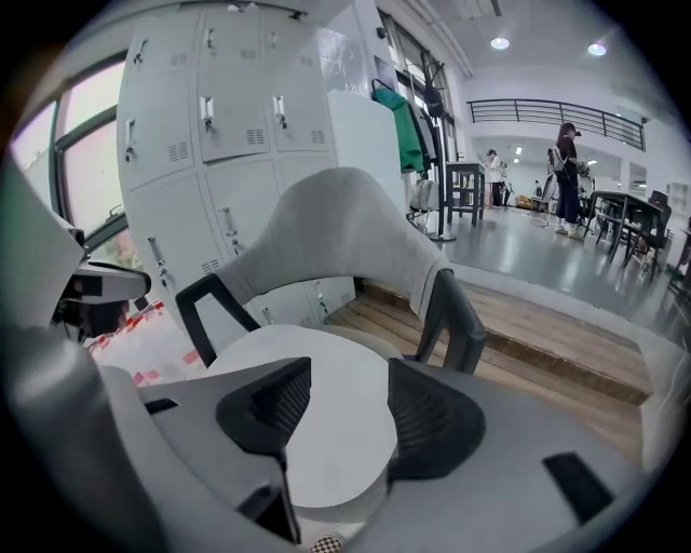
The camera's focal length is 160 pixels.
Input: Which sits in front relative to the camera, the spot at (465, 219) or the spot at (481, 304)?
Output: the spot at (481, 304)
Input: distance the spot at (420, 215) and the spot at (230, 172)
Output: 85 inches
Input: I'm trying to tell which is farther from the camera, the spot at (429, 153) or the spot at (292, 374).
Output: the spot at (429, 153)
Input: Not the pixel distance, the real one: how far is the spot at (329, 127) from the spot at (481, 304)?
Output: 46 inches
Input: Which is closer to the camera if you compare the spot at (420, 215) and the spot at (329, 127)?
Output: the spot at (329, 127)
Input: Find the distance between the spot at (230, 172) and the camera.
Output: 18 inches
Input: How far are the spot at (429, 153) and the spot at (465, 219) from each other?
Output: 51 inches
